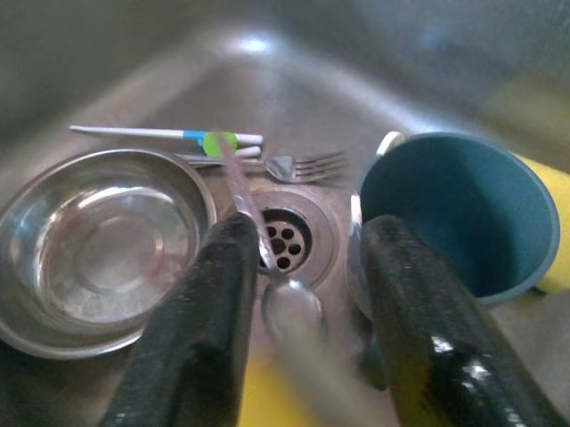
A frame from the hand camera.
(1) In this picture, how far from the camera is the spoon at (289, 306)? Reply in plain English.
Solution: Relative to the camera, the spoon at (289, 306) sits at a depth of 22.7 cm.
(2) In this picture, how far from the camera is the metal fork at (306, 164)? Reply in plain English.
Solution: Relative to the camera, the metal fork at (306, 164) sits at a depth of 27.7 cm.
(3) In this picture, how far from the camera is the round steel bowl at (97, 249)? Reply in plain English.
Solution: Relative to the camera, the round steel bowl at (97, 249) sits at a depth of 24.3 cm.
